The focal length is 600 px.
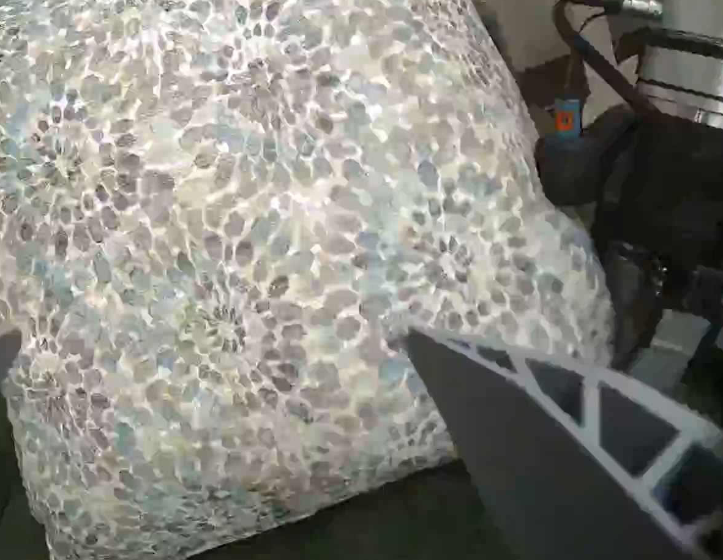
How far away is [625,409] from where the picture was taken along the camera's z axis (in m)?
0.09

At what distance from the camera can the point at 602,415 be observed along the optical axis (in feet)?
0.29

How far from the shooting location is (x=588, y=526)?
0.08 m

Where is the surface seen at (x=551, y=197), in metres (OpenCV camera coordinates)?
(0.111, -0.046, 0.363)

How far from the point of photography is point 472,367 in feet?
0.34

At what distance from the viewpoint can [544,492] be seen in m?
0.09

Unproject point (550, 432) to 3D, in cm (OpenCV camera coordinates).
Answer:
(2.6, 2.1, 8.8)

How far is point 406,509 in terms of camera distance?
0.40m

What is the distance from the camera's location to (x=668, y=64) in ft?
1.03

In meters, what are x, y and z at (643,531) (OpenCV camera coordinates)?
(0.033, 0.029, 0.073)

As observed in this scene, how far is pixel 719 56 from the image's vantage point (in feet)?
0.97

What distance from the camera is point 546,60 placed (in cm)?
164.0
